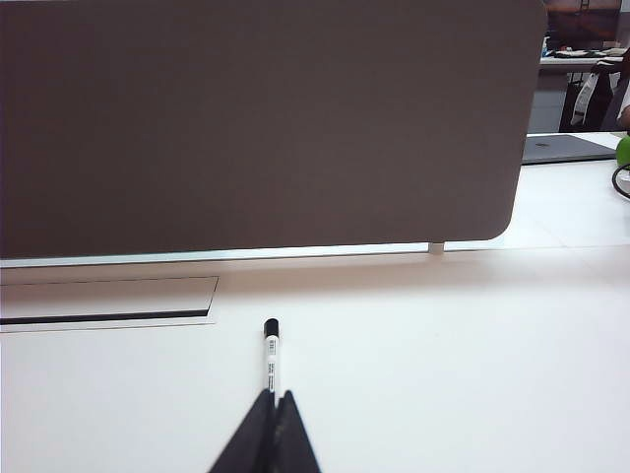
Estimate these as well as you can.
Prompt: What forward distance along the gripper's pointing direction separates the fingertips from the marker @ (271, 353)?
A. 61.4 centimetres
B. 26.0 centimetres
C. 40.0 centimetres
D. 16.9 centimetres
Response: B.

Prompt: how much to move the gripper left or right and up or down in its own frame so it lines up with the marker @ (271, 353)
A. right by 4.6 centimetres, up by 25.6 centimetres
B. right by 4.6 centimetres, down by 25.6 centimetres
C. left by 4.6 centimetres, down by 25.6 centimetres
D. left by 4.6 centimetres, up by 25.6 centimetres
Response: C.

